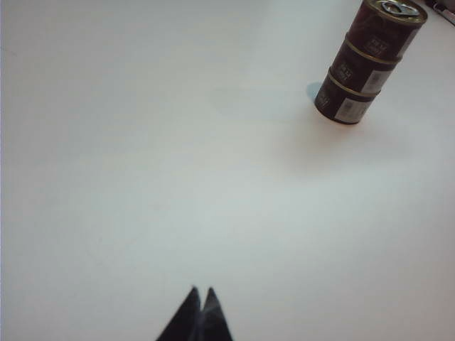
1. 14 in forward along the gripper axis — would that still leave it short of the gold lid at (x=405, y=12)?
no
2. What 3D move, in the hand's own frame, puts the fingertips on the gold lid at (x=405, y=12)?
5.8 in to the right / 2.6 in up / 9.0 in forward
